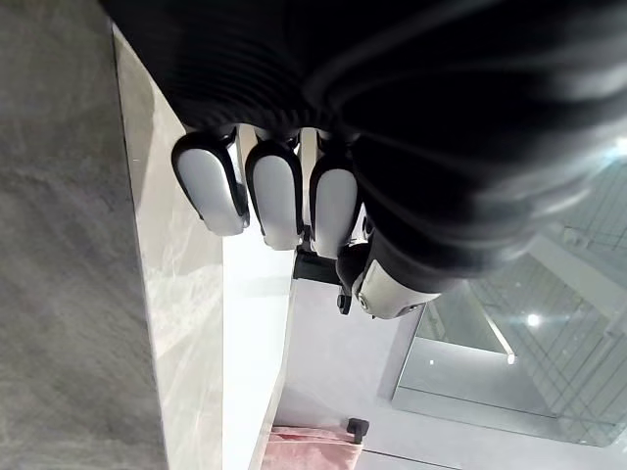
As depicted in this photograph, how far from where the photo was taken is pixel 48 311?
126mm

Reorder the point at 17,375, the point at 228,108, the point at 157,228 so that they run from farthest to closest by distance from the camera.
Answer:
the point at 17,375
the point at 157,228
the point at 228,108

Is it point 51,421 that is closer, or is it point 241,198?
point 241,198

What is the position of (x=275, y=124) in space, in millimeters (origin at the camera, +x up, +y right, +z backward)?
(32, -13, -77)

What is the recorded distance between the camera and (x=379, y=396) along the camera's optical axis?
0.848 m

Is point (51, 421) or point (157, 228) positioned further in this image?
point (51, 421)

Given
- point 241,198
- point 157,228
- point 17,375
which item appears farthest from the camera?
point 17,375

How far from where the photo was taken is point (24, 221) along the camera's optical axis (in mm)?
107

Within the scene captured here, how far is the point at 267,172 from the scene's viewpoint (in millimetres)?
86

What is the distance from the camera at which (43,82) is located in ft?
0.278

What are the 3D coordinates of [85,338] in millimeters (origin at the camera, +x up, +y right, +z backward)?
(-40, -109, -132)

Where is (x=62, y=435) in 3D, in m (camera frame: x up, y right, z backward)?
(-0.107, -0.153, -0.167)

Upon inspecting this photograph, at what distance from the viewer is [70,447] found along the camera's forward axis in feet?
0.565

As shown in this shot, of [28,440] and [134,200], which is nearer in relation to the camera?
[134,200]

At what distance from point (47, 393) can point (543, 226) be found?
226 millimetres

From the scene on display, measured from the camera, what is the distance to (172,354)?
0.158 meters

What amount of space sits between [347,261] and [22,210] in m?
0.120

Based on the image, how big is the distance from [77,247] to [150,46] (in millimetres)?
87

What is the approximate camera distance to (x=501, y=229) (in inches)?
2.49

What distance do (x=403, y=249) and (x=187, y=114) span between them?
66 millimetres

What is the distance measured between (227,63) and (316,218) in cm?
4.9

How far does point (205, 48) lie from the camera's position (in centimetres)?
5.9
